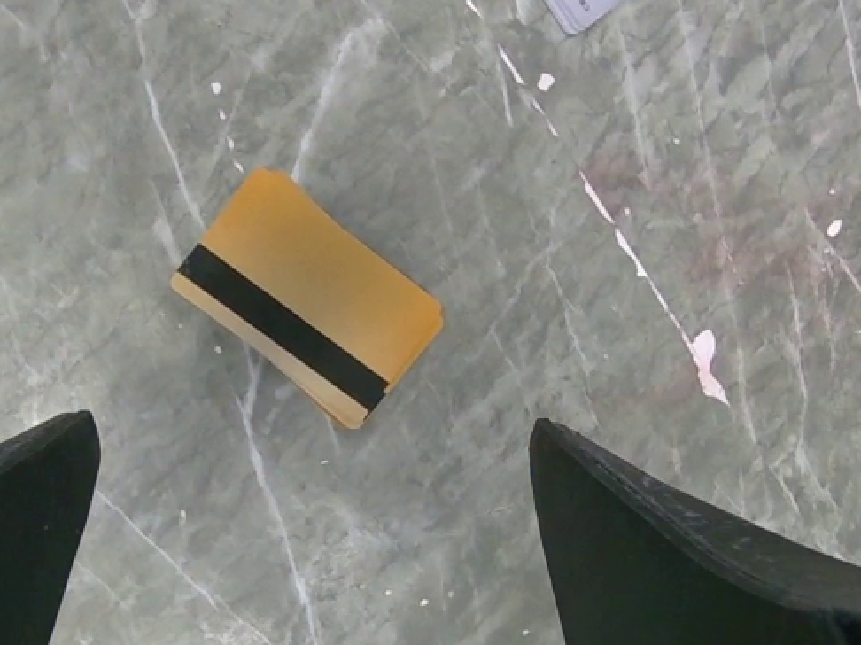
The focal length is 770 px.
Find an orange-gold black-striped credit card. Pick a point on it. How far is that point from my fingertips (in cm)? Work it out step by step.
Where the fingertips would meet: pixel (310, 435), depth ≈ 14.9 cm
Orange-gold black-striped credit card: pixel (294, 286), depth ≈ 27.8 cm
Ahead = object depth - fingertip depth = 27.8 - 14.9 = 12.9 cm
Right of the fingertips ≈ -1.1 cm
Down from the fingertips ≈ -3.9 cm
Total distance = √(ahead² + right² + down²) = √(12.9² + (-1.1)² + (-3.9)²) = 13.5 cm
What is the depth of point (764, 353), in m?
0.32
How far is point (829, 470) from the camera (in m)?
0.33
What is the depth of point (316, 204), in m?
0.28
